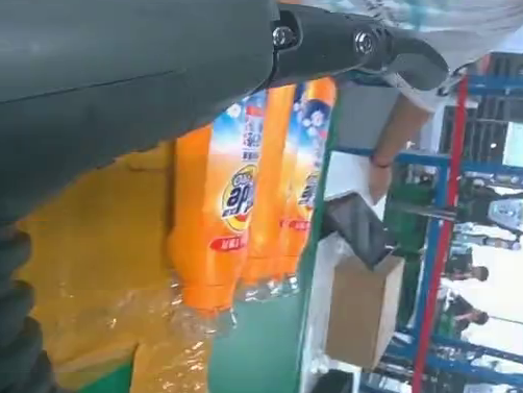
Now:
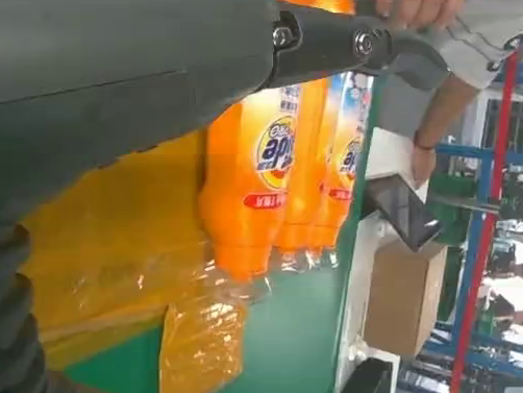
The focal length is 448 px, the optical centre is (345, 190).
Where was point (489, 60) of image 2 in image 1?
[439, 87]
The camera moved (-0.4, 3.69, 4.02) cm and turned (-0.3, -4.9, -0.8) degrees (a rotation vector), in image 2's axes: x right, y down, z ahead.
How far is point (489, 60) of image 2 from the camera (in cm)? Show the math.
In image 1: (439, 87)
Lens distortion: small
With the camera's turn undone = (439, 87) rotated by (0.3, 4.9, 0.8) degrees = (481, 84)
Disparity in y = 84 − 60 = 24 px
Pixels from centre = 84 − 190 = -106 px
Depth = (focal length × move down − pixels from centre × move ahead) / disparity = (448 × 3.69 − (-106) × 4.02) / 24 = (1653.12 − (-426.12)) / 24 = 2079.24 / 24 = 86.6 cm
